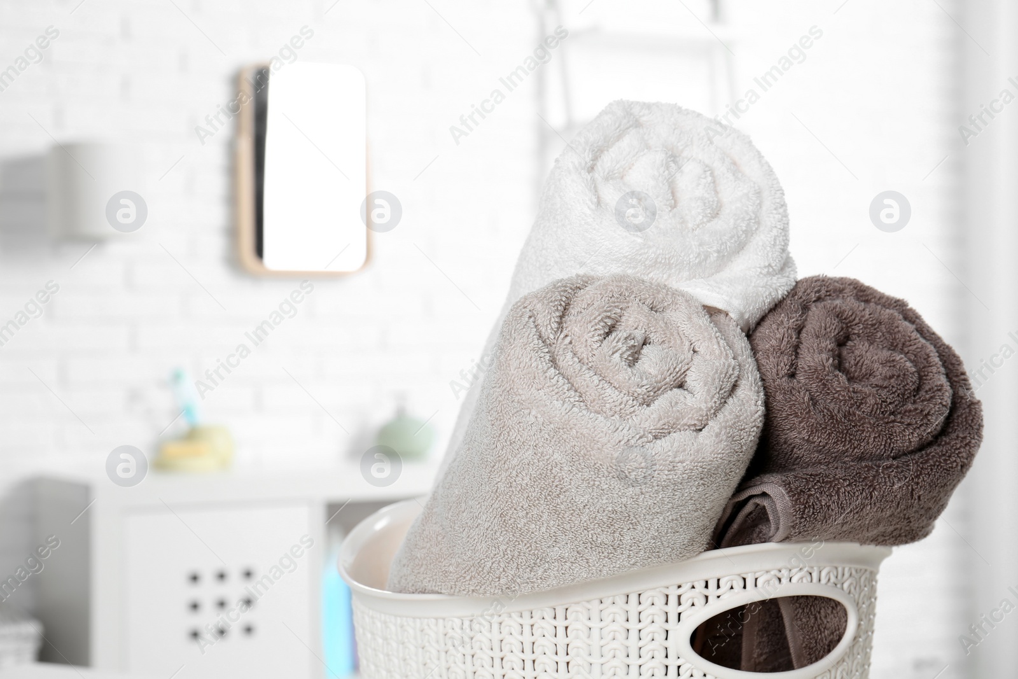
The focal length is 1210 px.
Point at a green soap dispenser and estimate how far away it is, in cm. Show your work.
Position in the image: (406, 434)
Endpoints: (383, 424), (431, 447)
Size in pixels = √((431 - 383)² + (447 - 424)²) = 53 px
True size ≈ 7.5 cm
Distance = focal length × true size / size in pixels = 1210 × 7.5 / 53 = 171.2 cm
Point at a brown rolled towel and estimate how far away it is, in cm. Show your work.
Position in the image: (849, 432)
Endpoints: (797, 667), (880, 294)
Size in pixels = √((880 - 797)² + (667 - 294)²) = 382 px
True size ≈ 23.7 cm
Distance = focal length × true size / size in pixels = 1210 × 23.7 / 382 = 75.1 cm
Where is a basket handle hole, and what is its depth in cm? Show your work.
Position in the image: (773, 634)
Endpoints: (691, 644), (846, 622)
Size in pixels = √((846 - 691)² + (644 - 622)²) = 157 px
True size ≈ 9.7 cm
Distance = focal length × true size / size in pixels = 1210 × 9.7 / 157 = 74.8 cm
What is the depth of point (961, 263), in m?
2.099
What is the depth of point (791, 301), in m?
0.778
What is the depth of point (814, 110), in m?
2.036
